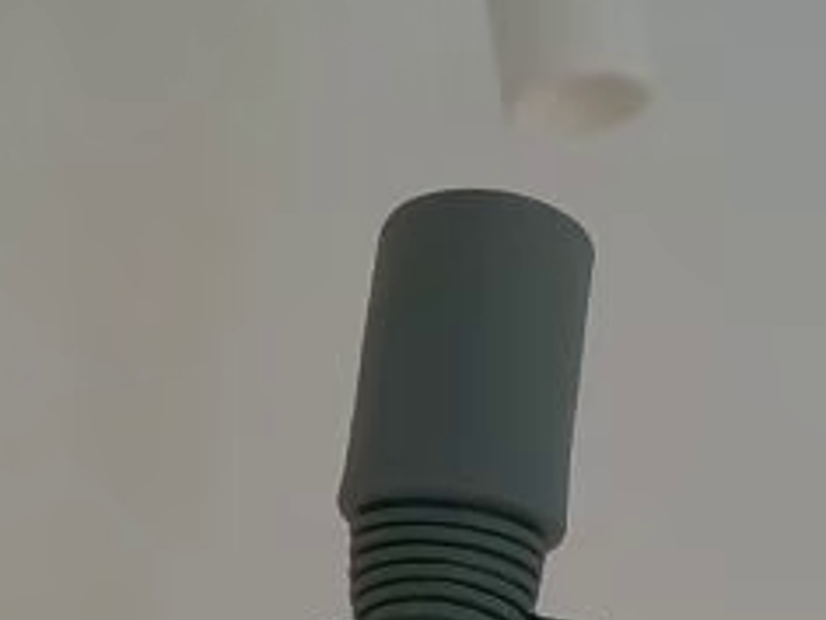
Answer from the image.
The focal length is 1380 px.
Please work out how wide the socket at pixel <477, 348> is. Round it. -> 0.03 m
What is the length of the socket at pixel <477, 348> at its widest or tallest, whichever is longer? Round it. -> 0.04 m
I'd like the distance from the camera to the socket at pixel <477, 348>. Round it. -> 0.16 m
